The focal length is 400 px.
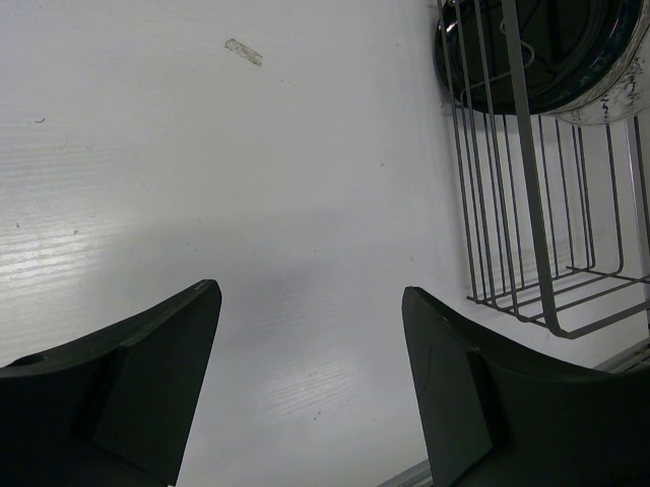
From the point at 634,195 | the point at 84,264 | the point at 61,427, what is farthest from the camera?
the point at 634,195

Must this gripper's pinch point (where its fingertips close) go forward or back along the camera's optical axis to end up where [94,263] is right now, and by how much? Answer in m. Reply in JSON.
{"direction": "forward", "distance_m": 0.109}

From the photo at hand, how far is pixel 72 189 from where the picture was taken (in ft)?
0.832

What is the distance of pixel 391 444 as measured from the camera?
1.193ft

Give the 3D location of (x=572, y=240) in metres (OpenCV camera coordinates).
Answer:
(0.306, -0.008, 0.490)

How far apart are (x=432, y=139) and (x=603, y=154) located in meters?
0.305

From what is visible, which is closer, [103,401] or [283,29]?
[103,401]

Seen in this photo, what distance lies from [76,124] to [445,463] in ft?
0.922

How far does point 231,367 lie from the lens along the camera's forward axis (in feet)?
0.975

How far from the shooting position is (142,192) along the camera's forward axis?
0.273m

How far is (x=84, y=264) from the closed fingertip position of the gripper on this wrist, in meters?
0.183

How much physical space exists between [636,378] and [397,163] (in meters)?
0.347

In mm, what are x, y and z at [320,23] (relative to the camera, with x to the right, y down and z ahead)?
(-4, -192, 340)

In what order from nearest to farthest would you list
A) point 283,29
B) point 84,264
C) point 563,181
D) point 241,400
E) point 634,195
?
point 84,264 < point 241,400 < point 283,29 < point 563,181 < point 634,195

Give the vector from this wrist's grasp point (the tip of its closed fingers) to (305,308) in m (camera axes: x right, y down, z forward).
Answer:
(-0.010, 0.034, 0.177)

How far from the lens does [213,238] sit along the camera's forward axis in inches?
11.59

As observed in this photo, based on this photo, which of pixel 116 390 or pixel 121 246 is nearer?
pixel 116 390

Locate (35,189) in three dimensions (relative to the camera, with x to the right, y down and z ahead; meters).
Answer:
(-0.180, -0.036, 0.244)

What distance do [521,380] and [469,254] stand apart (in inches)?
14.66

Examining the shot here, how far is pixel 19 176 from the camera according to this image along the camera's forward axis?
24.1 centimetres

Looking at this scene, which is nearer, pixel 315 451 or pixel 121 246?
pixel 121 246

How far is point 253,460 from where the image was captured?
11.95 inches

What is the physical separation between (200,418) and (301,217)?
0.554 feet

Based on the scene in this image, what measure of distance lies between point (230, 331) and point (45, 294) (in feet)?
0.394

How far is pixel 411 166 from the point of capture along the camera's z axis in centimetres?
38.2

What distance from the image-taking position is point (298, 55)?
0.329 m

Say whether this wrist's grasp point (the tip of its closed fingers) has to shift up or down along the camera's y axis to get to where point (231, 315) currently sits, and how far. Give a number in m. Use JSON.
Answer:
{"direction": "down", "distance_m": 0.034}
